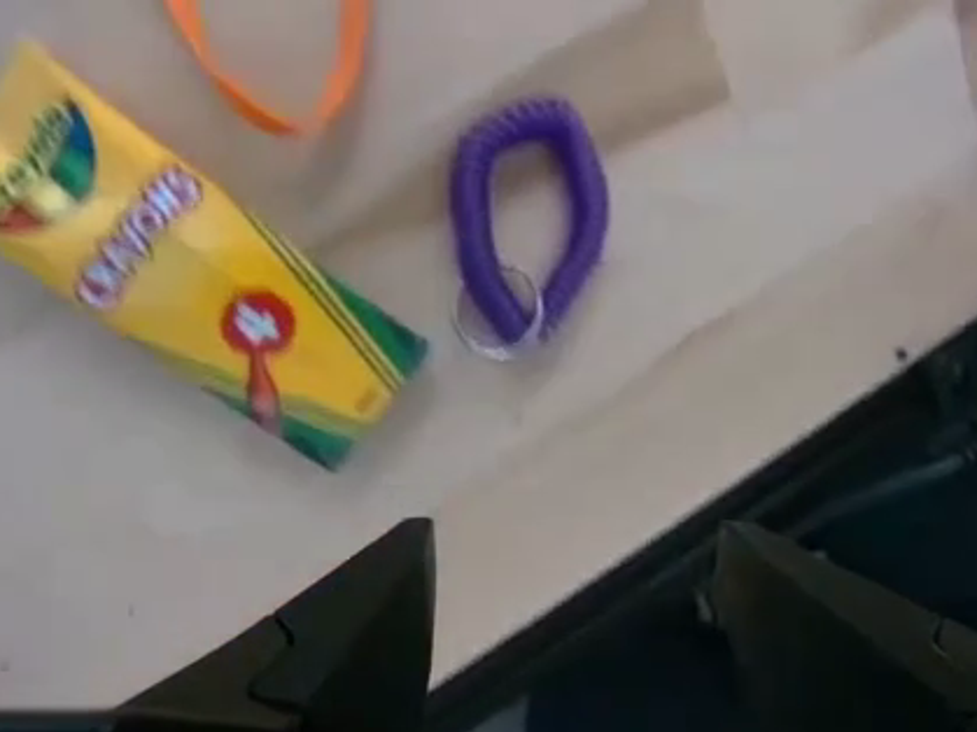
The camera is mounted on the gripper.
the purple coil at pixel (537,120) up/down from approach axis (gripper frame): up: 6.2 cm
fingertip-to-yellow crayon box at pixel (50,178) lateral offset: left: 9.4 cm
the purple coil at pixel (537,120) sideways correction: left: 0.3 cm
